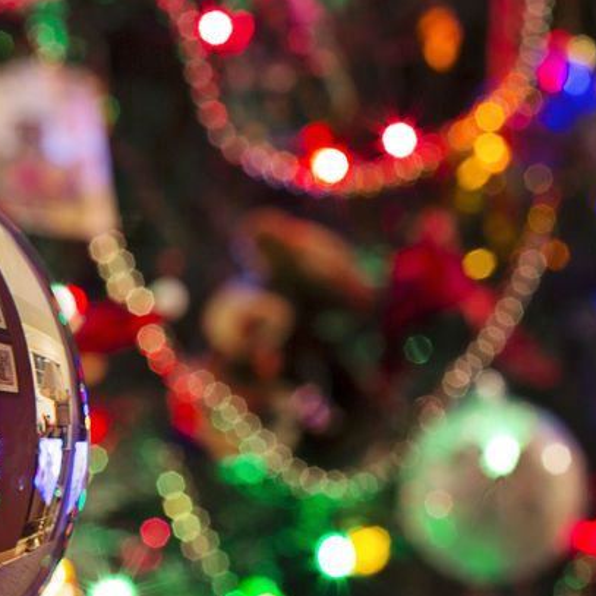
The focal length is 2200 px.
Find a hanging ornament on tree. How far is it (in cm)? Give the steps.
Position in the image: (494, 491)
Opposite edges: (429, 563), (555, 419)
Apparent size = √((555 − 429)² + (563 − 419)²) = 191 px
Actual size ≈ 6.8 cm
Distance = focal length × actual size / apparent size = 2200 × 6.8 / 191 = 78.3 cm
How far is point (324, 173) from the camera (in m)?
0.82
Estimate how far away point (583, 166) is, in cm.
88.7
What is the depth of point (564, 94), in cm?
88.9
